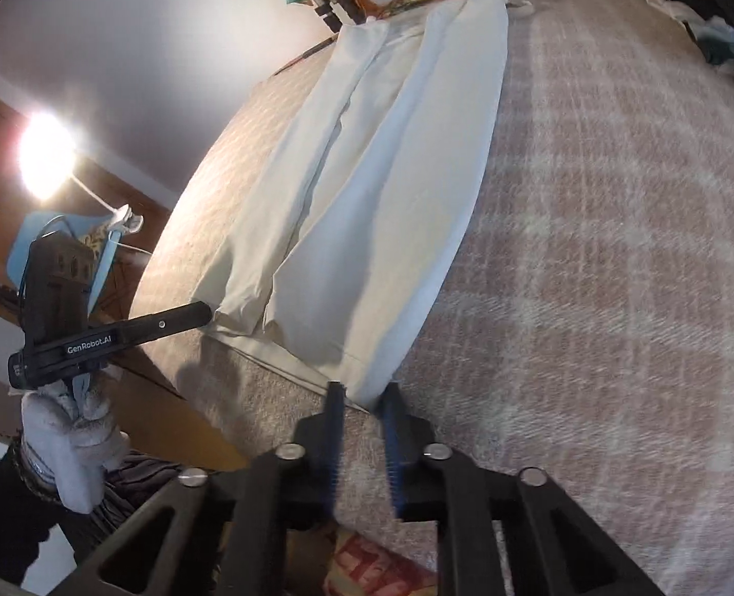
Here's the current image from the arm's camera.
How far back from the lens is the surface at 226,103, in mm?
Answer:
approximately 630 millimeters
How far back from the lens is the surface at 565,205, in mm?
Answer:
approximately 99 millimeters
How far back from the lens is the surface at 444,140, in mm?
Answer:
approximately 140 millimeters
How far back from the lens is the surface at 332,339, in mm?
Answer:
approximately 133 millimeters
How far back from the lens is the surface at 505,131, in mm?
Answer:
approximately 127 millimeters
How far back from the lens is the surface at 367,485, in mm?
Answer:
approximately 105 millimeters
